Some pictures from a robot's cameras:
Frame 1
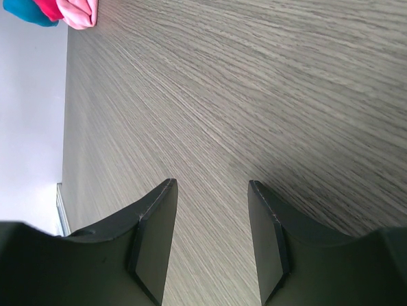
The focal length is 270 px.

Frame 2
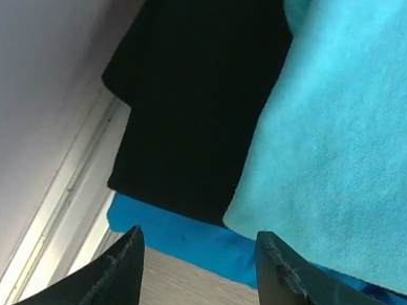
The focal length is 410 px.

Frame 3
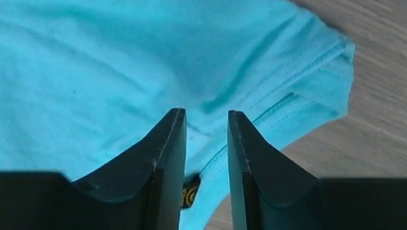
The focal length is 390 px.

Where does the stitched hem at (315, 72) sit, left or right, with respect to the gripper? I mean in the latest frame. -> right
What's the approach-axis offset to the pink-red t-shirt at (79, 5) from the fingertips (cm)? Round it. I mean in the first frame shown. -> 31
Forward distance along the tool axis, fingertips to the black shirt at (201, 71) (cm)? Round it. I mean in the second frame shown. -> 6
